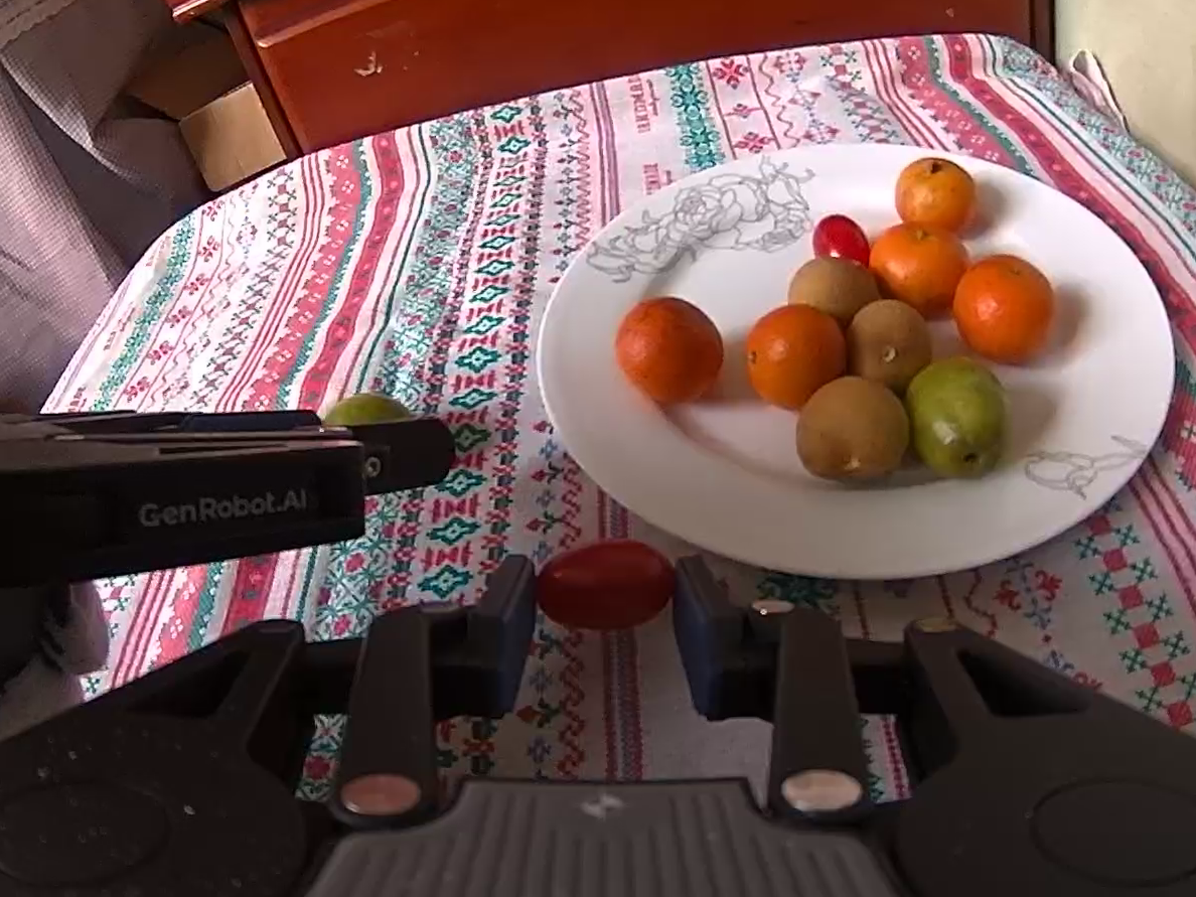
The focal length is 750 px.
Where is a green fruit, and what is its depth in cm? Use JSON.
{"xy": [958, 415], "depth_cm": 16.5}
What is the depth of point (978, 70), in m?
0.339
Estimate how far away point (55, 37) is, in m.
0.412
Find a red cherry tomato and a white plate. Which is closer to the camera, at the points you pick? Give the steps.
Red cherry tomato: at (607, 597), depth: about 13.0 cm
White plate: at (1103, 466), depth: about 15.7 cm
Depths: 13.0 < 15.7
Closer to the camera: red cherry tomato
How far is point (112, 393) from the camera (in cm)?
32.6
